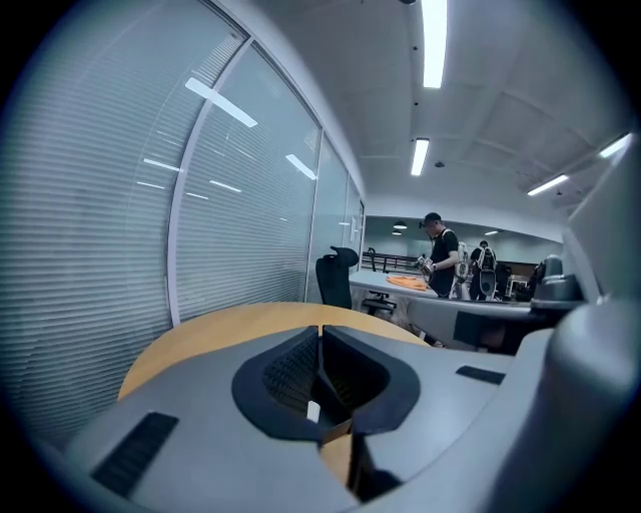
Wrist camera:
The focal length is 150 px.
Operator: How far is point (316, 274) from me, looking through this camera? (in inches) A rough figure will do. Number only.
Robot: 35
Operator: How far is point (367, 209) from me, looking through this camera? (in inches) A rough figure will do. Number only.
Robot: 162
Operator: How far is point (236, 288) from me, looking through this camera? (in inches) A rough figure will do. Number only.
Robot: 27
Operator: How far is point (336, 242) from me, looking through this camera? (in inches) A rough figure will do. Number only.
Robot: 79
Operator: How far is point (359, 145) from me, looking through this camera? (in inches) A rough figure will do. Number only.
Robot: 108
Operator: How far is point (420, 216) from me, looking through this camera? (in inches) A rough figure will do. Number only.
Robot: 140
